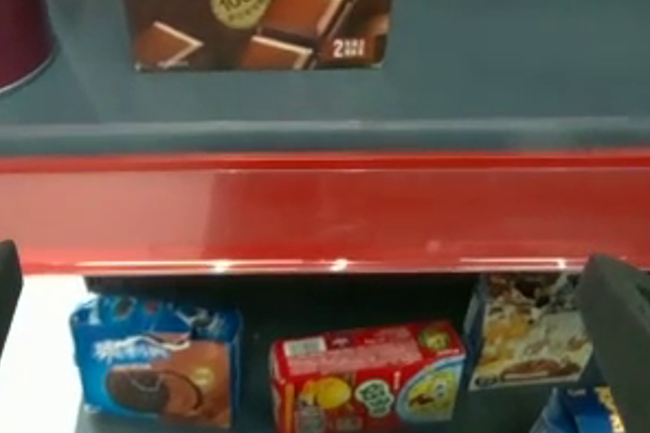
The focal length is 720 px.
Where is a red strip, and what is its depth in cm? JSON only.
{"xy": [352, 207], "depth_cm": 23.4}
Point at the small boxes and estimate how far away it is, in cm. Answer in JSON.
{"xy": [363, 385], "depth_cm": 56.9}
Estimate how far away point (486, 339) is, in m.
0.58
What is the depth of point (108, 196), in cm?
23.1
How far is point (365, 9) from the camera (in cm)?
23.7
